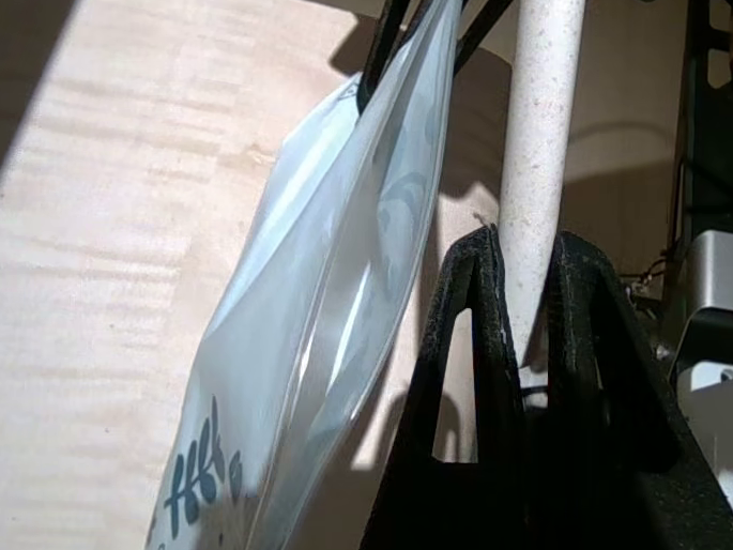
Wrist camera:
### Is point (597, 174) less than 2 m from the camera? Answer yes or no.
Yes

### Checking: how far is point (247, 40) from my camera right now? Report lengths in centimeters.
It's 32.8 cm away.

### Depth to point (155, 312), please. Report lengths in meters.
The depth is 0.287 m.

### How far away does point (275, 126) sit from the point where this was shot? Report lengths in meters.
Somewhere near 0.316 m.

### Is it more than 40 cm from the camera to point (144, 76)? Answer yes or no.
No

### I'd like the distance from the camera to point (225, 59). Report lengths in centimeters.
32.4 cm.

